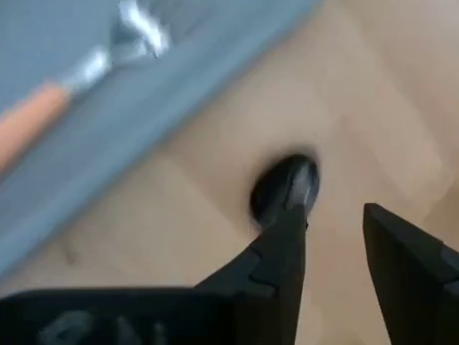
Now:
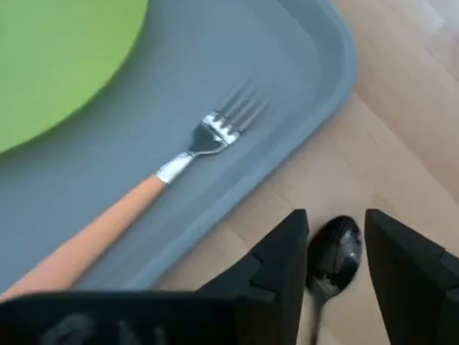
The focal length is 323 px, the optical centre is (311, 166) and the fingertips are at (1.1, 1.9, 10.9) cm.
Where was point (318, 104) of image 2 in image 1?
[279, 5]
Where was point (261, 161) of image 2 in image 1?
[205, 75]
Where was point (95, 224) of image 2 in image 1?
out of view
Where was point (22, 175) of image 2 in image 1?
out of view
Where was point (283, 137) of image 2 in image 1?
[230, 46]
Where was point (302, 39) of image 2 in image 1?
out of view
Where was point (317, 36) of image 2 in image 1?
out of view
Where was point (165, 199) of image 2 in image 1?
[70, 119]
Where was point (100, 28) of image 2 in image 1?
out of view
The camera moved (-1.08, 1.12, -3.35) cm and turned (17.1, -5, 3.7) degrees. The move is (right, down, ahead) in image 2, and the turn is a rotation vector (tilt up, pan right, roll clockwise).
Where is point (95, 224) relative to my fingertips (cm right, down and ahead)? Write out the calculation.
In image 1: out of view, so can't triangulate
Estimated depth: about 17.2 cm
Right of the camera = (x - centre x) * depth / focal length = (95 - 311) * 17.2 / 323 = -11.5 cm
Down from the camera = (y - centre y) * depth / focal length = (224 - 166) * 17.2 / 323 = 3.1 cm
Offset = (right, down, depth) - fingertips = (-11.5, 3.1, 17.2) - (1.1, 1.9, 10.9) = (-12.6, 1.2, 6.3) cm
Between the fingers? no
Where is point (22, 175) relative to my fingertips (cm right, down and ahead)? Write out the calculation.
In image 1: out of view, so can't triangulate
Estimated depth: about 17.6 cm
Right of the camera: about -16.0 cm
Down from the camera: about 0.5 cm
Offset = (right, down, depth) - fingertips = (-16.0, 0.5, 17.6) - (1.1, 1.9, 10.9) = (-17.1, -1.4, 6.7) cm
Between the fingers? no
